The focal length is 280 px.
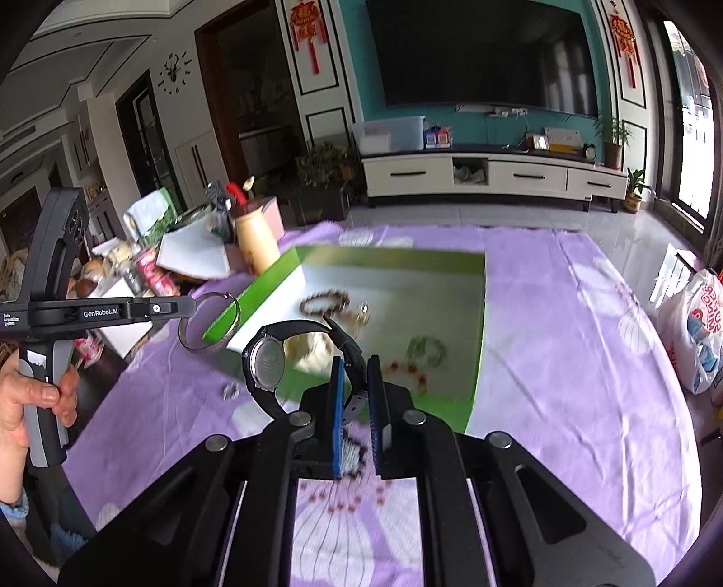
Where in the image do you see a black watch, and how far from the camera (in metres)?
(271, 361), 0.149 metres

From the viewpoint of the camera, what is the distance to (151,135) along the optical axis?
249.8 cm

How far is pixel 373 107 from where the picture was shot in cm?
173.3

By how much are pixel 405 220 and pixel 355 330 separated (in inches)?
57.72

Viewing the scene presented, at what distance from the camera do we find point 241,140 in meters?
2.63

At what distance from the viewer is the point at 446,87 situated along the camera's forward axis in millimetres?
1464

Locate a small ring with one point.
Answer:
(229, 389)

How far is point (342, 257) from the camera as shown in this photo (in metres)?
0.39

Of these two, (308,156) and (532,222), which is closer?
(532,222)

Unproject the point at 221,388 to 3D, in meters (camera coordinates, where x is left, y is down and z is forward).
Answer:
(0.167, 0.116, 0.298)

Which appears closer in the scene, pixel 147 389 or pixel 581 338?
pixel 581 338

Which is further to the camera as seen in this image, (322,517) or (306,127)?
(306,127)

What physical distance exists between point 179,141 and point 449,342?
3.23 meters

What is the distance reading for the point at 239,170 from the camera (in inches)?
95.53

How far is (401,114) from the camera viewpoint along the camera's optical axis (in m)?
1.72

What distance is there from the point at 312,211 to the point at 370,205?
42.0cm

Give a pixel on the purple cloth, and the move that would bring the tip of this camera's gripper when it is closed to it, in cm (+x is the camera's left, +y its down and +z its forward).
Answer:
[565,325], offset (-25.8, 0.4, 14.6)

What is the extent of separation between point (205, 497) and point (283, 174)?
3788 mm

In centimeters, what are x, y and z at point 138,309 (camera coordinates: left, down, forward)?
(15.6, 1.1, 15.2)

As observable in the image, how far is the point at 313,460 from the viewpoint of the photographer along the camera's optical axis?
0.07 meters
